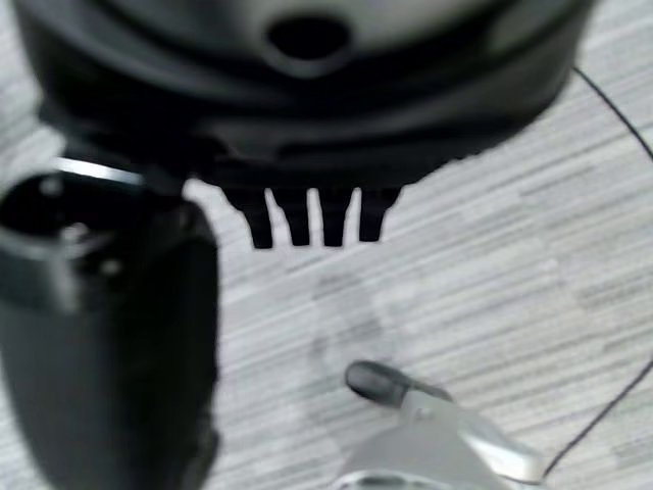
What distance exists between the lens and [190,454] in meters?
0.126

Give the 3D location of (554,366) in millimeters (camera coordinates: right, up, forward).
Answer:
(422, -205, 568)

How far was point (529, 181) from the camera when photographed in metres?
0.598

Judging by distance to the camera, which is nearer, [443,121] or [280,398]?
[443,121]

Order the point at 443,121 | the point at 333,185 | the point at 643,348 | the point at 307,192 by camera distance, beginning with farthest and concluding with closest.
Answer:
the point at 643,348 → the point at 307,192 → the point at 333,185 → the point at 443,121

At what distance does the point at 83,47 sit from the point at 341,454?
704mm

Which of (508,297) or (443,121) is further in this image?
(508,297)

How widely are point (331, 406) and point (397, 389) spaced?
166 millimetres

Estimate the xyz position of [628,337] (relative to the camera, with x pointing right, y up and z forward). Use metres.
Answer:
(0.544, -0.147, 0.549)

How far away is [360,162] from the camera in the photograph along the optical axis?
0.073 meters

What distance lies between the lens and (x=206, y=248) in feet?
0.286

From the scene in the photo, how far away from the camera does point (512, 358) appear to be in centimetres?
57.9

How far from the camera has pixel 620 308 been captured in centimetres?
55.4

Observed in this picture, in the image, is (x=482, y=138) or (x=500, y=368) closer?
(x=482, y=138)

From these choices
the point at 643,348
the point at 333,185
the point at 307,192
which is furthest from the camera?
the point at 643,348

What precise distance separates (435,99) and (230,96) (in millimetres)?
36

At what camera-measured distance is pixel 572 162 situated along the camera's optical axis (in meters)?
0.588

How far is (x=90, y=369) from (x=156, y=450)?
4.5 cm

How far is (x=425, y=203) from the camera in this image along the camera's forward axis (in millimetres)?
622

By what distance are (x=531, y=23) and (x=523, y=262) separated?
25.31 inches

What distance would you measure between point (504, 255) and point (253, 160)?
0.636 meters

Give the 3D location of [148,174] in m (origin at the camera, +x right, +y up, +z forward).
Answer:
(-0.039, 0.018, 0.068)

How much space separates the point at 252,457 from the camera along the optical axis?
0.655 meters
